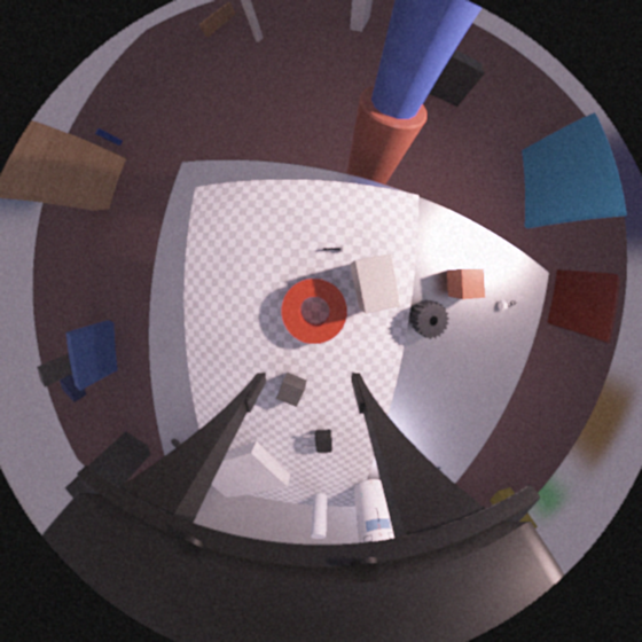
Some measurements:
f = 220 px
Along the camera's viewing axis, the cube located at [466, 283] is 198 millimetres out.
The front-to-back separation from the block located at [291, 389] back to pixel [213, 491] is 90 millimetres.
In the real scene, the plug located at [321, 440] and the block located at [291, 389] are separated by 87 millimetres, point to point.
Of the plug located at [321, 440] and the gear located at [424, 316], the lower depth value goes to the gear.
